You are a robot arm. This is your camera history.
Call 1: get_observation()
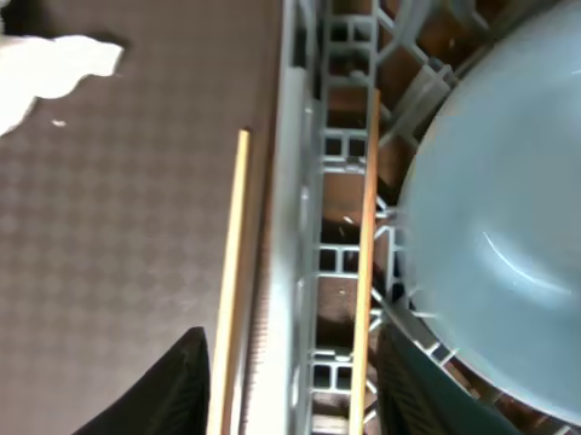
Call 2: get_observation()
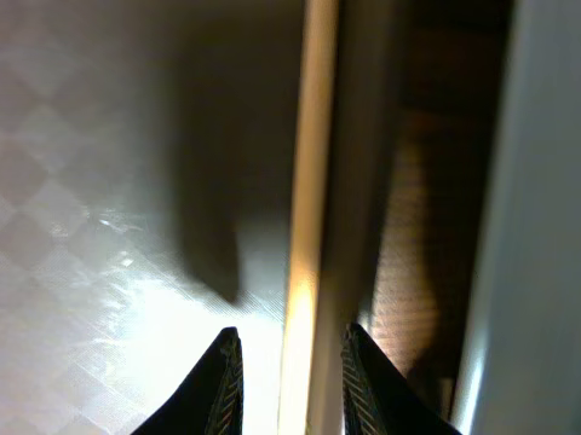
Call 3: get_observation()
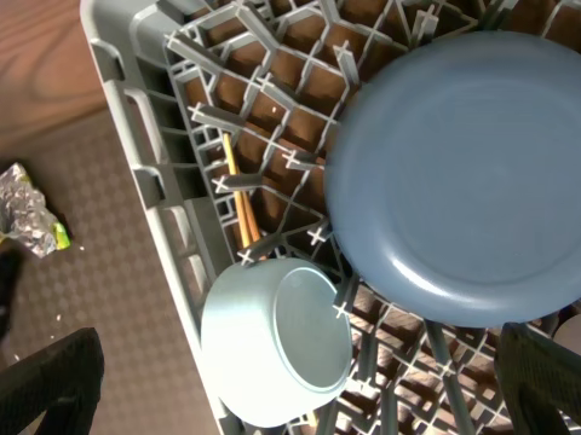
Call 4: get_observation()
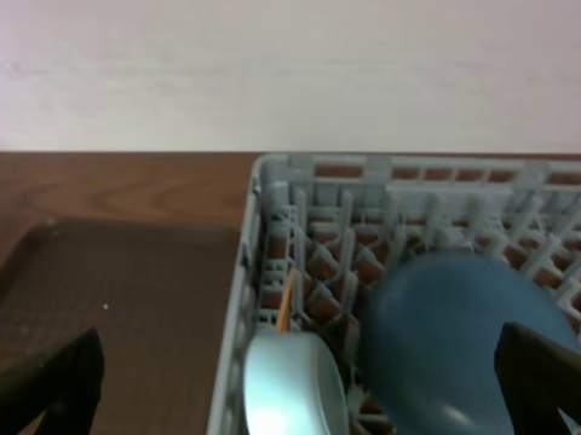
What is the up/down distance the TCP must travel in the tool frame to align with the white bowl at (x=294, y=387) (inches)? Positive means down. +6.1
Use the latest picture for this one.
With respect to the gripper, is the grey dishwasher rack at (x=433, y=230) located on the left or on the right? right
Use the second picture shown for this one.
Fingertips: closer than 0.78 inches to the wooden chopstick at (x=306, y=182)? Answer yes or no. No.
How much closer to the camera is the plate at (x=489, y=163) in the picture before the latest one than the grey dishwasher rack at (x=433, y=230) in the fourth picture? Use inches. 10.8
